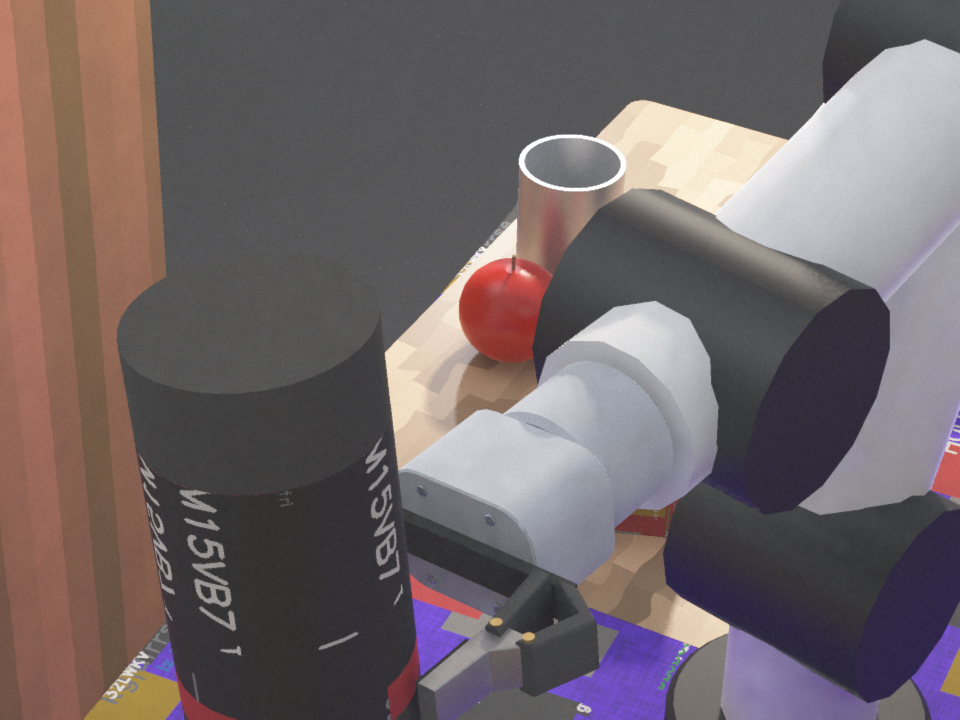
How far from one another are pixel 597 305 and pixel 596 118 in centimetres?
228.5

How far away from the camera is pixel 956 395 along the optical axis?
1.196 metres

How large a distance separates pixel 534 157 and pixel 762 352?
25.13 inches

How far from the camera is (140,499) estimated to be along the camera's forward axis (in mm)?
2166

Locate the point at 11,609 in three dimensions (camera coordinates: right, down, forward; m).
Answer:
(-0.370, 0.197, 2.004)

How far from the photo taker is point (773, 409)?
1.032 meters

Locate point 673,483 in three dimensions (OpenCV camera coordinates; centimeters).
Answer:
(8.0, 5.1, 104.3)

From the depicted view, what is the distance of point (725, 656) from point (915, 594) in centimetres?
15.8

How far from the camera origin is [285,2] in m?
3.568

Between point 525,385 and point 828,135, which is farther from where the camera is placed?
point 525,385

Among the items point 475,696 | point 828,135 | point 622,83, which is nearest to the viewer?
point 475,696

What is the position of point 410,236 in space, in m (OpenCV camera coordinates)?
(-0.085, -0.151, 3.092)

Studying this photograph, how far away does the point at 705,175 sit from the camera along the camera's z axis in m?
1.798

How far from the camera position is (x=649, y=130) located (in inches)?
72.68

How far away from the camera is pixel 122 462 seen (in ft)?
6.941

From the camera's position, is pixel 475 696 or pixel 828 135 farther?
pixel 828 135

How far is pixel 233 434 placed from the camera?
0.816m

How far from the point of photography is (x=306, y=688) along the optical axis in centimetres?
87.5

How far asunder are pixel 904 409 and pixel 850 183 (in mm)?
142

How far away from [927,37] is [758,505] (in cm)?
23.2

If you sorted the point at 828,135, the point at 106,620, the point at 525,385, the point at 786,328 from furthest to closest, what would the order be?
1. the point at 106,620
2. the point at 525,385
3. the point at 828,135
4. the point at 786,328

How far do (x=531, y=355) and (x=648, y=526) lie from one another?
0.169 meters

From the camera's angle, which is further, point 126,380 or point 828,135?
point 828,135
